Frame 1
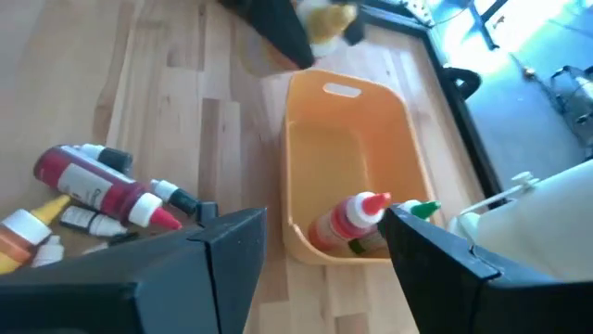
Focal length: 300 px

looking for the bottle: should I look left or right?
left
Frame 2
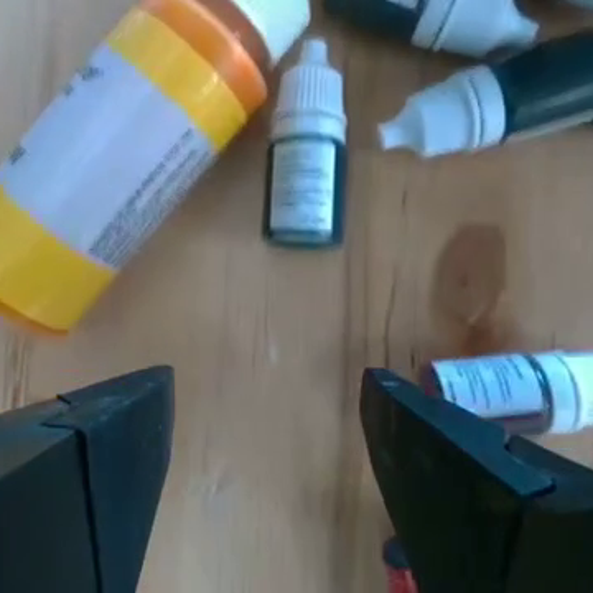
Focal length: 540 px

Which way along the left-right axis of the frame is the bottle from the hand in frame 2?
left
